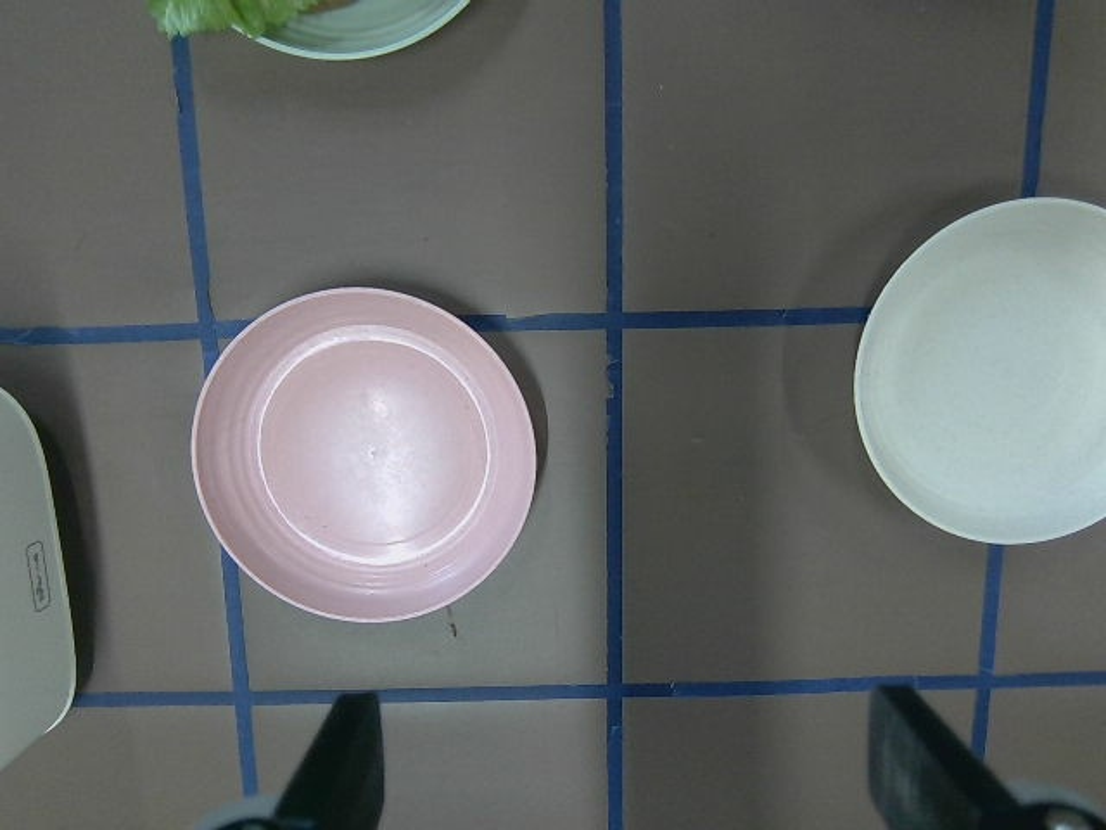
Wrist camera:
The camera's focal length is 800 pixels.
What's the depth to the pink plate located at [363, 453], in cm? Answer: Looks like 49.4 cm.
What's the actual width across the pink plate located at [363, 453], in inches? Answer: Maybe 8.1 in.
